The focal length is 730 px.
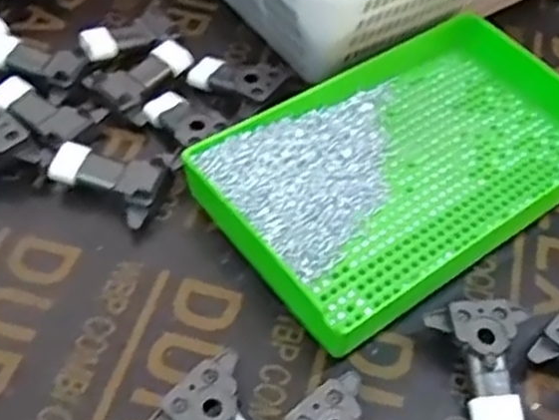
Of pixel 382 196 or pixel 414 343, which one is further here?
pixel 382 196

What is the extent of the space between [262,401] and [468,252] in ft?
0.489

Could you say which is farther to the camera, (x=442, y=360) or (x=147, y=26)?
(x=147, y=26)

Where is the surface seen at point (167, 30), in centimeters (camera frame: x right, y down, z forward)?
(-7.8, -12.6, 52.1)

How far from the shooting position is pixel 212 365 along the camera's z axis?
0.359m

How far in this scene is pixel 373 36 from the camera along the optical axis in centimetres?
48.2

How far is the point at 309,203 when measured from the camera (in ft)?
1.396

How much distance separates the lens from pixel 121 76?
49.2 centimetres

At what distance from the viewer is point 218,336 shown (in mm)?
398

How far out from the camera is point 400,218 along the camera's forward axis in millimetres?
440

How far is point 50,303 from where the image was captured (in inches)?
16.04

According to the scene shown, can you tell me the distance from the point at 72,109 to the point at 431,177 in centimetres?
23.2

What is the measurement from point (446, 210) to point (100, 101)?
9.52 inches

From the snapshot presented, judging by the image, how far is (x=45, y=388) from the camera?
37.6 centimetres

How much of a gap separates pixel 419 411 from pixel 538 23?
384 mm

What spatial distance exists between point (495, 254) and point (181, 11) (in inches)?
12.01

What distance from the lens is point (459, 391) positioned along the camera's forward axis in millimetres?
385

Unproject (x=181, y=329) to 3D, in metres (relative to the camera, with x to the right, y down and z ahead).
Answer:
(-0.053, 0.064, 0.398)

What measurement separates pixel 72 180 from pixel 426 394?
0.237 m

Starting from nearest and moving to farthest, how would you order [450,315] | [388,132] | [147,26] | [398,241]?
[450,315], [398,241], [388,132], [147,26]

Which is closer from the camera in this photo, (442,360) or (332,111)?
(442,360)

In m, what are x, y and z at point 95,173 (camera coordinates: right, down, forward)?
(-0.111, -0.022, 0.446)

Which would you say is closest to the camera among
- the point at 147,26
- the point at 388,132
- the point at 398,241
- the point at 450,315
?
the point at 450,315
